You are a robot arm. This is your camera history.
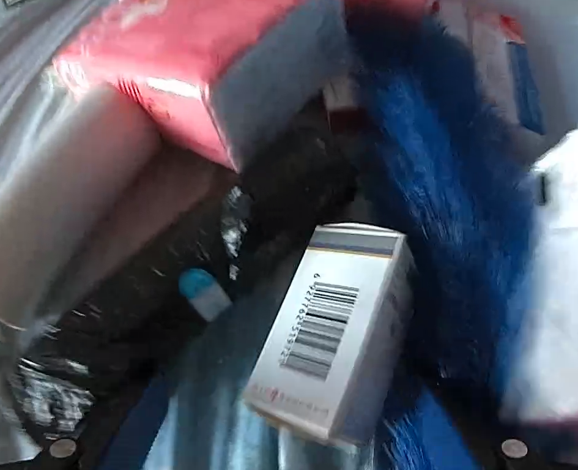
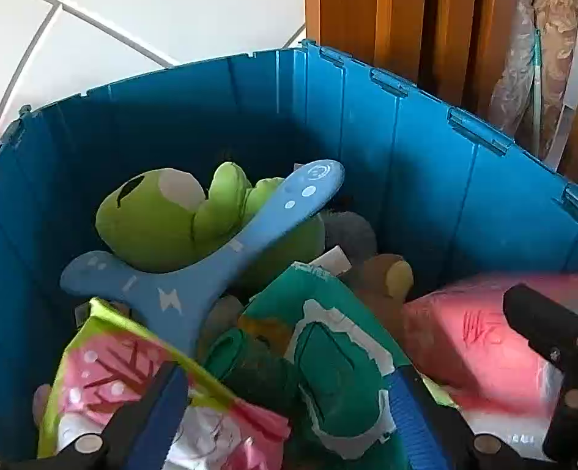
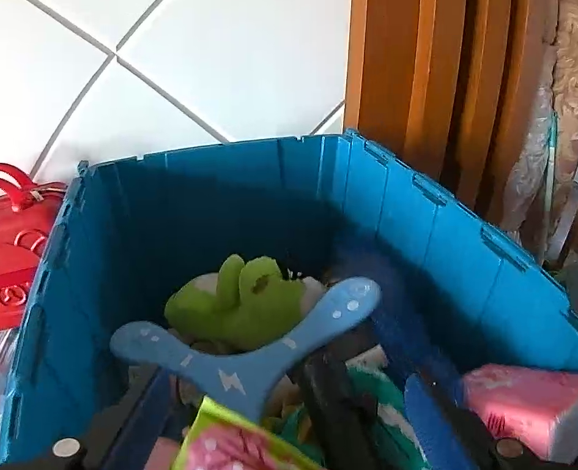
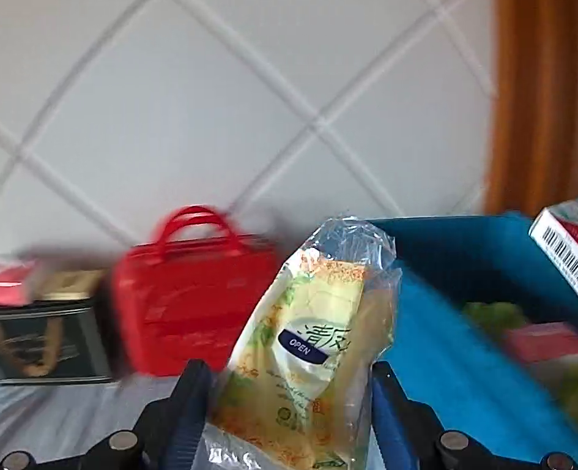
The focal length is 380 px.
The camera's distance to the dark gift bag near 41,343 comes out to 545 millimetres.
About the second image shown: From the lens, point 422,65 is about 693 millimetres away.
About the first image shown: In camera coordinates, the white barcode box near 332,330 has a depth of 93 millimetres.
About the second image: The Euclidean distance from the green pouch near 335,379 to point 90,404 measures 113 millimetres.
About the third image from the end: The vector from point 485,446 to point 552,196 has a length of 195 millimetres.
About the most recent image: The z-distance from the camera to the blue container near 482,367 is 256 millimetres.
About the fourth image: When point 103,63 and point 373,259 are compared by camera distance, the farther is point 103,63.
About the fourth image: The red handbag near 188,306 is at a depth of 588 millimetres.
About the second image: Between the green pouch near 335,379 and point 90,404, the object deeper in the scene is the green pouch near 335,379.
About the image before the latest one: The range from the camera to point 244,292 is 386 millimetres.
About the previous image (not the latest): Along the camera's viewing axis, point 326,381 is 230 millimetres out.
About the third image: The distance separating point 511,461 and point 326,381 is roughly 178 millimetres.
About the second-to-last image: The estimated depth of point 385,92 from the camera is 666 millimetres.
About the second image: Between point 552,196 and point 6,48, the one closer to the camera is point 552,196.
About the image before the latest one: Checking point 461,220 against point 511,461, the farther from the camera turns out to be point 461,220.
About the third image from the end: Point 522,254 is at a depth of 227 millimetres.
